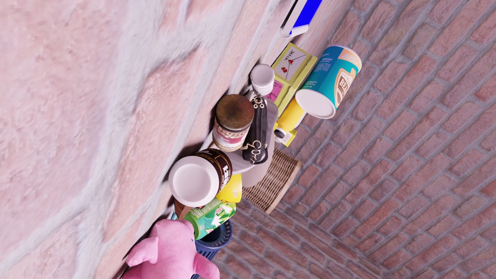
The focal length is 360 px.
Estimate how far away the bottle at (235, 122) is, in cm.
55.5
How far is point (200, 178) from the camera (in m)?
0.506
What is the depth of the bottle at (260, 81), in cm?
65.3
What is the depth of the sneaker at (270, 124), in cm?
74.9
